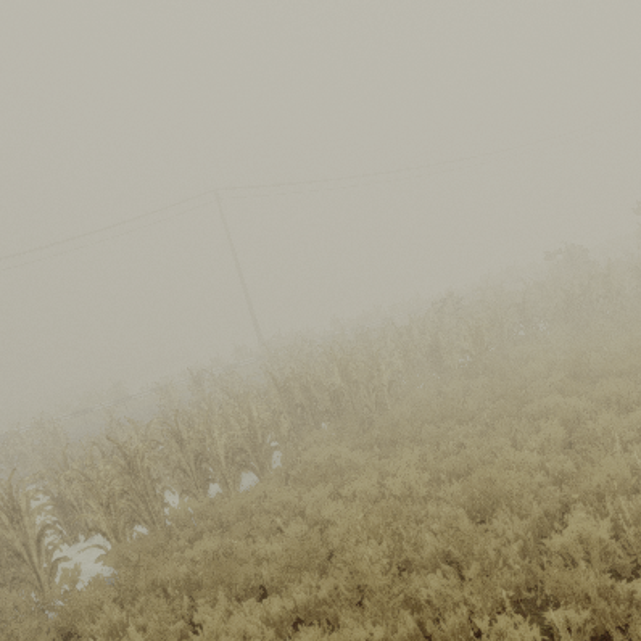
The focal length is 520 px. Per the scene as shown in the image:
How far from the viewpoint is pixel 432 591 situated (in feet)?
14.9

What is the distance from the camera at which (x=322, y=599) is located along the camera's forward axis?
523cm

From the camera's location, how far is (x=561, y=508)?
581 centimetres

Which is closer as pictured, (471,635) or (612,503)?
(471,635)

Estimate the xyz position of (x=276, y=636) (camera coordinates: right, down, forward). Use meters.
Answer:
(-0.44, 3.23, 5.10)

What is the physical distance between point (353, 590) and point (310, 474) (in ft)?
11.0

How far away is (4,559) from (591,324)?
13.5m

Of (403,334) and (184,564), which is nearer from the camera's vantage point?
(184,564)

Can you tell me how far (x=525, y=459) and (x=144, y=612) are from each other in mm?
4983

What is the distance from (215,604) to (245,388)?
35.8 feet

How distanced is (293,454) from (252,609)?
16.6 feet

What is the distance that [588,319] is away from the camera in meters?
14.8

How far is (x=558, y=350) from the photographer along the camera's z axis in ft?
41.2

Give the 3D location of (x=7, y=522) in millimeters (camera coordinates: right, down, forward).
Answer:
(-4543, 2999, 7801)

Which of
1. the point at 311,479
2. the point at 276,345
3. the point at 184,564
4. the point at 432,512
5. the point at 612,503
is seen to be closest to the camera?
the point at 612,503

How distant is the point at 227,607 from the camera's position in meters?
5.57

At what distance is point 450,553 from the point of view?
5039 mm

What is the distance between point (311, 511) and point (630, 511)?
4285 millimetres

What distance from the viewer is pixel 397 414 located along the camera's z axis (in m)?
10.7

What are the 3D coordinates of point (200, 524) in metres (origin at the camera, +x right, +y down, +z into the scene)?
(-1.86, 3.26, 8.15)

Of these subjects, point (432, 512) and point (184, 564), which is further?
point (184, 564)

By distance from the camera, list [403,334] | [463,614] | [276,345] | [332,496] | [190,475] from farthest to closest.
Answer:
[276,345] → [403,334] → [190,475] → [332,496] → [463,614]

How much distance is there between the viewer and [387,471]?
8136 millimetres
